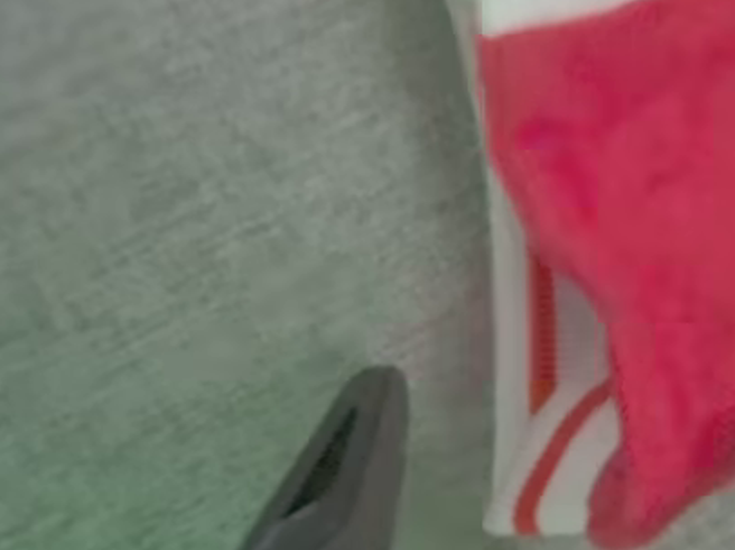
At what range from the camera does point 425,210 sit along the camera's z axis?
0.133m

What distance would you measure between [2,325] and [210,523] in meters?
0.038

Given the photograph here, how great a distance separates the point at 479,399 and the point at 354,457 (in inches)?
1.67

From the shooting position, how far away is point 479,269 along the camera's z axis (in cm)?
13.3

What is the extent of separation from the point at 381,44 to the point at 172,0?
0.094ft

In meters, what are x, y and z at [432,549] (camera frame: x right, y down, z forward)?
(0.009, 0.039, 0.131)

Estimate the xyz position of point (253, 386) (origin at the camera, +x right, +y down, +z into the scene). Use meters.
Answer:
(-0.015, 0.015, 0.132)

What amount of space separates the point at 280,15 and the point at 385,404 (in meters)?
0.063

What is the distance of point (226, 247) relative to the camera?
13.3 centimetres

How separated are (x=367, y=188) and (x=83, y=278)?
3.9cm

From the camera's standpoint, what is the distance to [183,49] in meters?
0.133

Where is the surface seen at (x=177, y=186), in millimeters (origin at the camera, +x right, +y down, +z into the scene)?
(-25, -13, 134)

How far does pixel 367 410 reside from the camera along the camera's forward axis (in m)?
0.100

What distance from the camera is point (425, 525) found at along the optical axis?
0.430 feet

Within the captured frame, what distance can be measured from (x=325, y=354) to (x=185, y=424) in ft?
0.068

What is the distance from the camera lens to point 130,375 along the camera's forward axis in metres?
0.132

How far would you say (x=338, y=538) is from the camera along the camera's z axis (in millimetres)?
84

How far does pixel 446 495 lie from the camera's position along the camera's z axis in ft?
0.431
